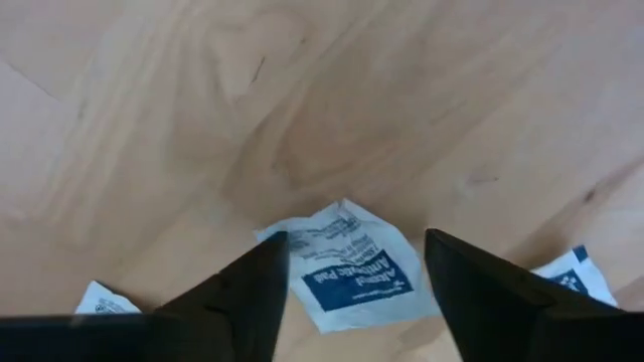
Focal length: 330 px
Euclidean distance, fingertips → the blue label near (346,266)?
10 millimeters

